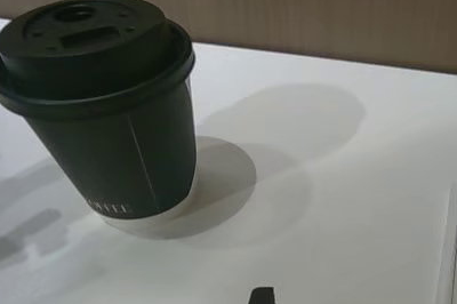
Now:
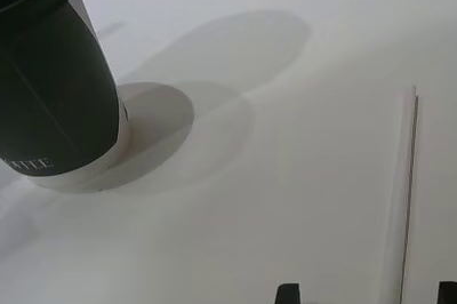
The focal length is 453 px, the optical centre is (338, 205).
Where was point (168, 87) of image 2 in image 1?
[232, 145]
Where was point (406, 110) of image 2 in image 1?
[451, 202]
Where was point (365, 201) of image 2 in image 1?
[412, 286]
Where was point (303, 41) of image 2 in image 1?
[358, 119]
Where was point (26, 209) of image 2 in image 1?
[96, 247]
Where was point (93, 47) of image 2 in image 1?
[189, 113]
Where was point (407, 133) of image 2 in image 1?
[452, 224]
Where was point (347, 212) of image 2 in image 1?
[396, 294]
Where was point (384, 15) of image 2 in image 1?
[433, 105]
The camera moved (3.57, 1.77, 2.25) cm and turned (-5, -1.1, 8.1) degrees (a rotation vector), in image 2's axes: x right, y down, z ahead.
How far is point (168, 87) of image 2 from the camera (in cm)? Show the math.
In image 1: (232, 145)
Lens distortion: small
Corrected for the turn = (232, 145) rotated by (5, 1.1, -8.1) degrees = (229, 120)
Disparity in x = 229 − 168 = 61 px
Pixels from centre = 229 − 338 = -109 px
Depth = (focal length × move right − pixels from centre × move ahead) / disparity = (453 × 3.57 − (-109) × 2.25) / 61 = (1617.21 − (-245.25)) / 61 = 1862.46 / 61 = 30.5 cm
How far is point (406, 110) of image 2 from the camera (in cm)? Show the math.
In image 1: (451, 202)
Lens distortion: small
Corrected for the turn = (451, 202) rotated by (5, 1.1, -8.1) degrees = (457, 146)
Disparity in x = 457 − 406 = 51 px
Pixels from centre = 457 − 338 = 119 px
Depth = (focal length × move right − pixels from centre × move ahead) / disparity = (453 × 3.57 − 119 × 2.25) / 51 = (1617.21 − 267.75) / 51 = 1349.46 / 51 = 26.5 cm
